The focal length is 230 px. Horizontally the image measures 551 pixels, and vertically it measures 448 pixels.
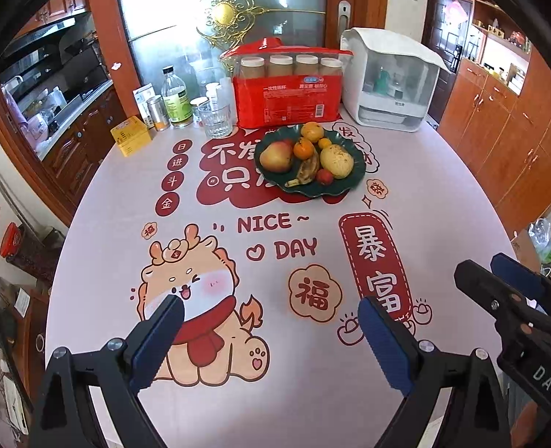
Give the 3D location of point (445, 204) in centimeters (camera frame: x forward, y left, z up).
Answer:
(42.2, -40.4, 5.2)

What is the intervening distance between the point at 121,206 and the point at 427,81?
868 millimetres

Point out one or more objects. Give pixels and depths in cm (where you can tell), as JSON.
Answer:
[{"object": "glass", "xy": [216, 119]}, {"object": "spotted pear", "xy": [337, 161], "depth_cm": 40.6}, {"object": "brown banana", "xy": [307, 170], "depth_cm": 41.7}, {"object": "white cabinet appliance", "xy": [390, 79], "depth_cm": 46.4}, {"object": "dark green plate", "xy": [354, 178], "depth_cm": 42.6}, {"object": "apple", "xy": [276, 157], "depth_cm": 40.7}]

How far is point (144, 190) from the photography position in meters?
0.45

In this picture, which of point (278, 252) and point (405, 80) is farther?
point (405, 80)

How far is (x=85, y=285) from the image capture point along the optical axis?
314mm

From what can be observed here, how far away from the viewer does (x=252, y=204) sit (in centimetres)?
41.7

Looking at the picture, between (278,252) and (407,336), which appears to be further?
(278,252)

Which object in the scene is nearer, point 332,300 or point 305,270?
point 332,300

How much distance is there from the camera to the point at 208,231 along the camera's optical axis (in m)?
0.38

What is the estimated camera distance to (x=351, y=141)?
49.3 centimetres

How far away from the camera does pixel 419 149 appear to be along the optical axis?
21.22 inches

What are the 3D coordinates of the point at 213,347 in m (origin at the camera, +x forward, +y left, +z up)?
(0.272, 0.087, -0.172)

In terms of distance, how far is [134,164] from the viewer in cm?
51.2

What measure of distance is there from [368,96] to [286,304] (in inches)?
21.44

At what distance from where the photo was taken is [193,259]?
1.154 ft

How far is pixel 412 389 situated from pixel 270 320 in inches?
10.62

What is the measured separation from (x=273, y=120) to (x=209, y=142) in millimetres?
175
